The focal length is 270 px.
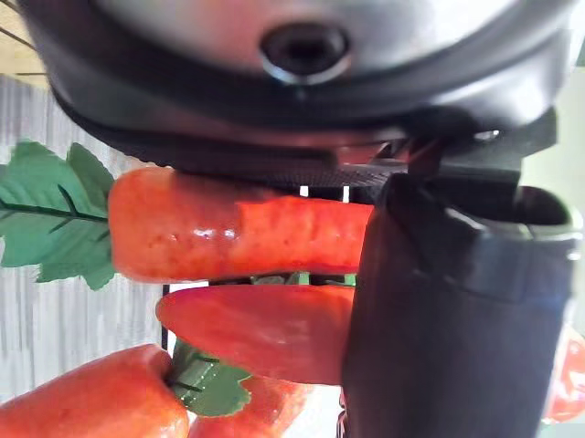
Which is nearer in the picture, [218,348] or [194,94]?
[194,94]

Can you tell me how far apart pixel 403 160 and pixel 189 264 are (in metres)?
0.063

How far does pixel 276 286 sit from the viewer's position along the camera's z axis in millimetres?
82

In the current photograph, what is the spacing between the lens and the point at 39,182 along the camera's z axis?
7.8cm

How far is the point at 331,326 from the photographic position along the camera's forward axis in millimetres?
74

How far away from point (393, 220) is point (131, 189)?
0.071m

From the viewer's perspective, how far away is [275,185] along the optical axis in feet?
0.277

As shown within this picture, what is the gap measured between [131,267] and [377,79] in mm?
78

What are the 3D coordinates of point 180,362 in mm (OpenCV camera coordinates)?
(-43, 45, 95)

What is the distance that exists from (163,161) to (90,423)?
74 mm

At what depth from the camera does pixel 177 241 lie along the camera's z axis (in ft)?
0.250

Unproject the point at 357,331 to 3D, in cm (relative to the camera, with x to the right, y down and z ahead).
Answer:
(1.2, 2.2, 6.1)

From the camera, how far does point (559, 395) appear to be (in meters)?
0.085

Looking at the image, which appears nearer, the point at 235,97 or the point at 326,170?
the point at 235,97

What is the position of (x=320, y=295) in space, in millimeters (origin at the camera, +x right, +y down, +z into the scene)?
(5, 18, 80)

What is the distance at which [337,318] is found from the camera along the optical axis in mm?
75

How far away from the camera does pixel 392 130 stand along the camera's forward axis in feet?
0.165

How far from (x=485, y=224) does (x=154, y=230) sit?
77mm

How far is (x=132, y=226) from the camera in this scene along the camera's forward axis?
76 millimetres

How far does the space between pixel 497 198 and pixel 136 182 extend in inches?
3.43
